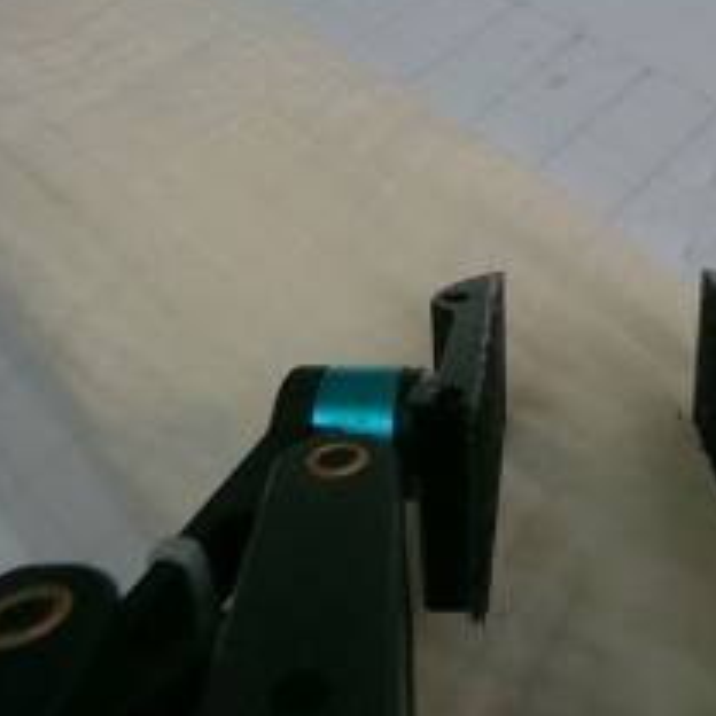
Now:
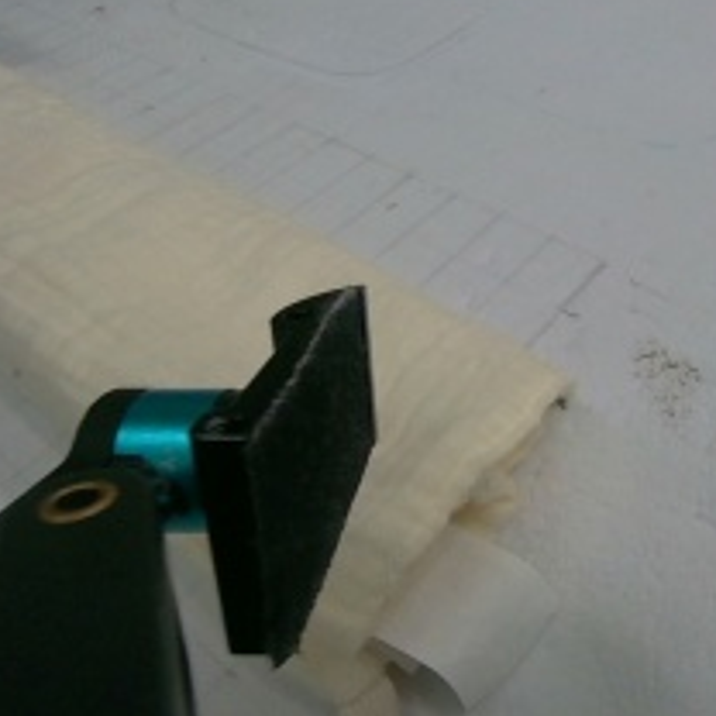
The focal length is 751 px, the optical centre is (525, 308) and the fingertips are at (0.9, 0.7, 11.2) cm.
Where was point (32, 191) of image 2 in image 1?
[29, 31]
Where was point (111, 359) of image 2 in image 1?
[156, 348]
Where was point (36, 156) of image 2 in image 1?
out of view
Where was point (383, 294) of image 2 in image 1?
[556, 222]
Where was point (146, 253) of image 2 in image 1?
[205, 145]
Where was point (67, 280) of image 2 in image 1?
[80, 189]
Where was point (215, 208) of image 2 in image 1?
[305, 72]
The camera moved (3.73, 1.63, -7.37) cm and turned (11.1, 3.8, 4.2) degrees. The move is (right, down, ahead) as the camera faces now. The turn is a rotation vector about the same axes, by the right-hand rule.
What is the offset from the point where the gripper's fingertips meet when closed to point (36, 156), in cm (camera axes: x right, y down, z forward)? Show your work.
In image 1: out of view, so can't triangulate
Depth ~ 23.5 cm
Right of the camera ~ -15.5 cm
Down from the camera ~ -4.8 cm
From the fingertips = (right, down, depth) - fingertips = (-15.5, -4.8, 23.5) - (0.9, 0.7, 11.2) = (-16.4, -5.5, 12.3) cm
Is that point where the fingertips would close? no
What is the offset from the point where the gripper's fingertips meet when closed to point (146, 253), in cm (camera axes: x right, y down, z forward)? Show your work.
In image 1: (205, 145)
Lens distortion: small
With the camera's turn undone = (205, 145) rotated by (-11.1, -3.8, -4.2) degrees = (145, 316)
Parallax in y = 316 - 253 = 63 px
Pixels from centre = 316 - 308 = 8 px
Depth = (focal length * move down - pixels from centre * move ahead) / parallax = (751 * 1.63 - 8 * (-7.37)) / 63 = (1224.13 - (-58.96)) / 63 = 1283.09 / 63 = 20.4 cm
Right of the camera = (x - centre x) * depth / focal length = (146 - 525) * 20.4 / 751 = -10.3 cm
Down from the camera = (y - centre y) * depth / focal length = (253 - 308) * 20.4 / 751 = -1.5 cm
From the fingertips = (right, down, depth) - fingertips = (-10.3, -1.5, 20.4) - (0.9, 0.7, 11.2) = (-11.2, -2.2, 9.2) cm
Is that point where the fingertips would close? no
